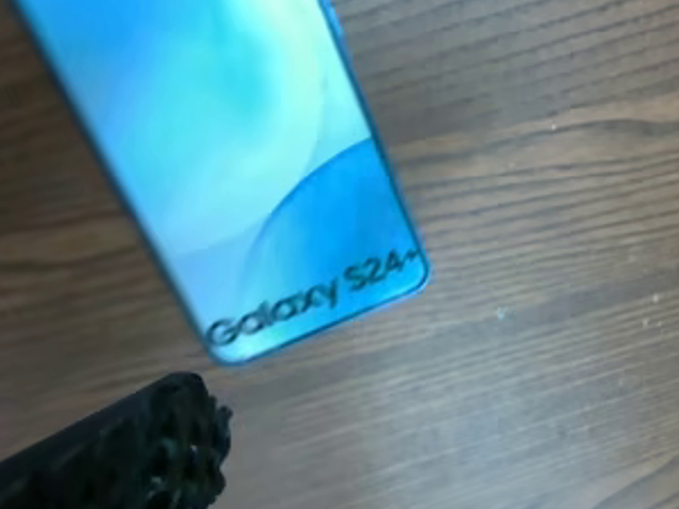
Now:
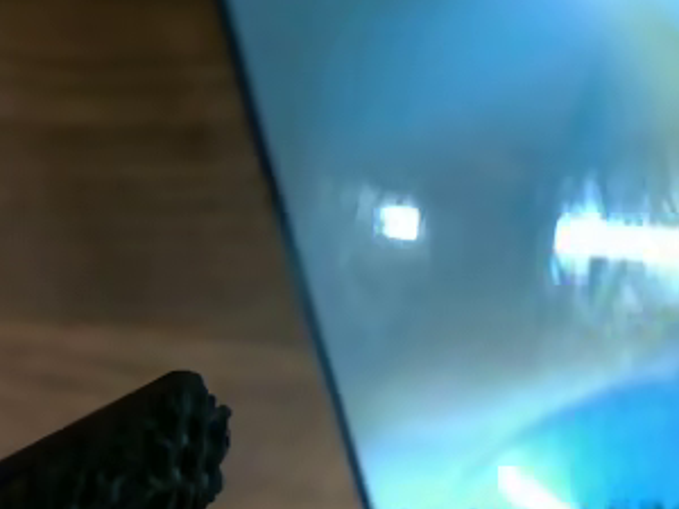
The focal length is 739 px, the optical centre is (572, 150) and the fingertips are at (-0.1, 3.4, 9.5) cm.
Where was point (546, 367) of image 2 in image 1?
[262, 177]
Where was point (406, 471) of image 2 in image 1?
[209, 287]
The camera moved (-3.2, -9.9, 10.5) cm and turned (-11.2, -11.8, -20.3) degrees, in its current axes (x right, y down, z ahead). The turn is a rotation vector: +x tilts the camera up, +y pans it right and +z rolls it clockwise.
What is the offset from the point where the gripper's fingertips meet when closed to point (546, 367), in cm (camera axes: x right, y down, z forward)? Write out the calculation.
Match in image 1: (262, 177)
Lens distortion: small
Without the rotation = (262, 177) rotated by (11.2, 11.8, 20.3) degrees = (455, -43)
Parallax in y = -43 - 367 = -410 px
Pixels from centre = -43 - 150 = -193 px
Depth = (focal length * move down - pixels from centre * move ahead) / parallax = (739 * (-9.9) - (-193) * 10.5) / (-410) = (-7316.1 - (-2026.5)) / (-410) = -5289.6 / (-410) = 12.9 cm
Right of the camera = (x - centre x) * depth / focal length = (546 - 572) * 12.9 / 739 = -0.5 cm
Down from the camera = (y - centre y) * depth / focal length = (367 - 150) * 12.9 / 739 = 3.8 cm
From the fingertips = (right, down, depth) - fingertips = (-0.5, 3.8, 12.9) - (-0.1, 3.4, 9.5) = (-0.4, 0.4, 3.4) cm
If I closed now, would that point be between the fingertips? no
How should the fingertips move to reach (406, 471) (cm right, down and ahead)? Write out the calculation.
Match in image 1: (209, 287)
Lens distortion: small
Without the rotation = (209, 287) rotated by (11.2, 11.8, 20.3) degrees = (383, 41)
Parallax in y = 41 - 471 = -430 px
Pixels from centre = 41 - 150 = -109 px
Depth = (focal length * move down - pixels from centre * move ahead) / parallax = (739 * (-9.9) - (-109) * 10.5) / (-430) = (-7316.1 - (-1144.5)) / (-430) = -6171.6 / (-430) = 14.4 cm
Right of the camera = (x - centre x) * depth / focal length = (406 - 572) * 14.4 / 739 = -3.2 cm
Down from the camera = (y - centre y) * depth / focal length = (471 - 150) * 14.4 / 739 = 6.3 cm
From the fingertips = (right, down, depth) - fingertips = (-3.2, 6.3, 14.4) - (-0.1, 3.4, 9.5) = (-3.1, 2.9, 4.9) cm
If I closed now, would that point be between the fingertips? no
